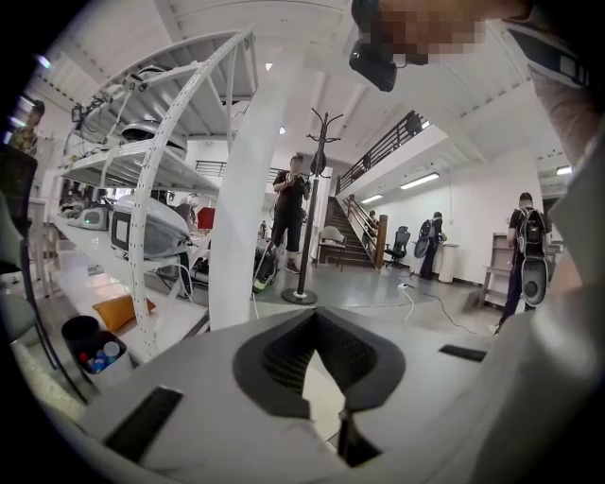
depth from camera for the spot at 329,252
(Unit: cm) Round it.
About 253 centimeters.
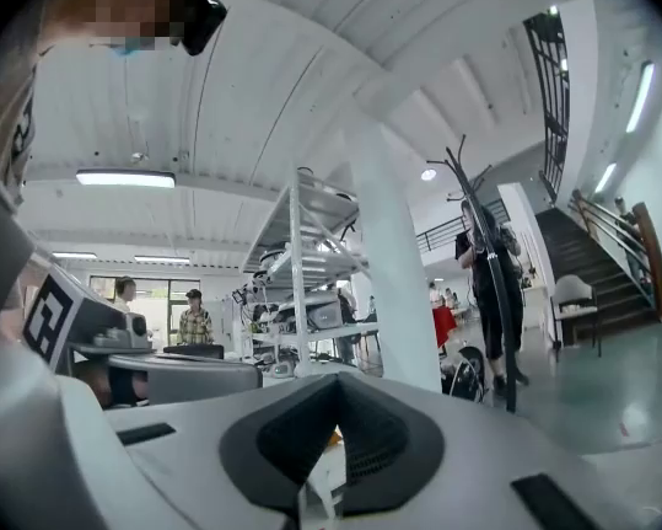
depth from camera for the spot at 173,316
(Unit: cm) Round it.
About 386 centimeters.
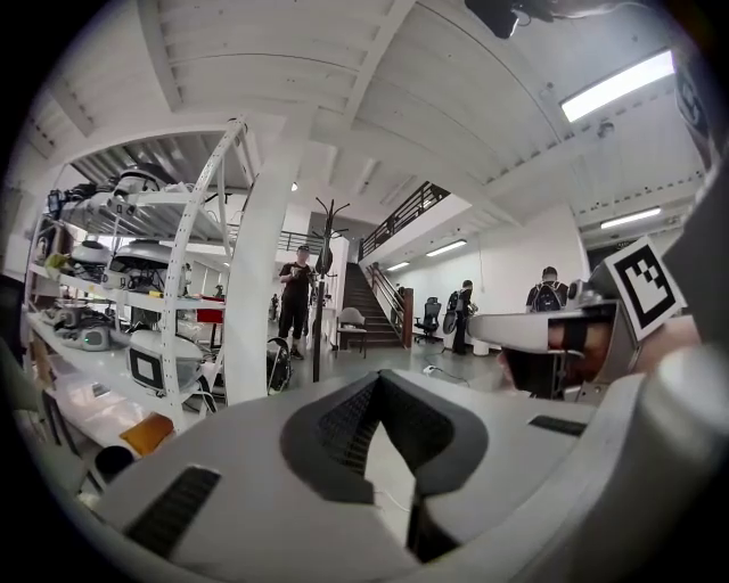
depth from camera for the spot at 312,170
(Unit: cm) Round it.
About 448 centimeters.
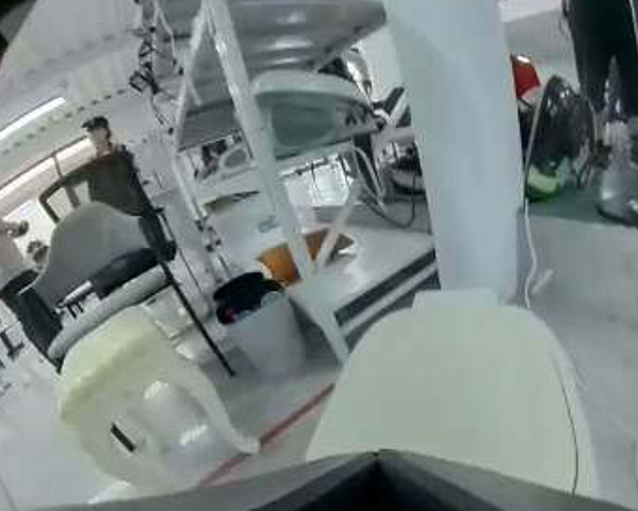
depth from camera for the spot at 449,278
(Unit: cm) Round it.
About 81 centimeters.
